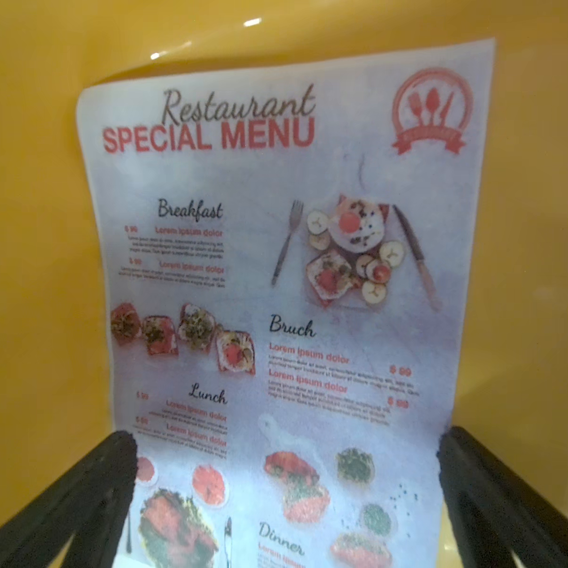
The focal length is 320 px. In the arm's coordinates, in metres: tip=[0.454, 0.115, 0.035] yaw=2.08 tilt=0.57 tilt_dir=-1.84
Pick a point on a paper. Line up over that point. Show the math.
Paper: at (283, 188)
Going straight down, the gripper lands at: (314, 420)
Gap right in the picture ≈ -0.008 m
Gap up in the picture ≈ 0.076 m
Picture right, in the arm's axes = (cos(yaw), sin(yaw)) = (cos(2.08), sin(2.08)) = (-0.487, 0.873)
Picture up, in the arm's axes = (-sin(yaw), cos(yaw)) = (-0.873, -0.487)
Move = gap right × picture right + gap up × picture up = -0.008 × (-0.487, 0.873) + 0.076 × (-0.873, -0.487) = (-0.062, -0.044) m
New position = tip + move = (0.454, 0.115) + (-0.062, -0.044) = (0.392, 0.071) m
Length of the move = √((-0.062)² + (-0.044)²) = 0.076 m
Lined up before moving (within 0.02 m)? 0.076 ≥ 0.02, so no
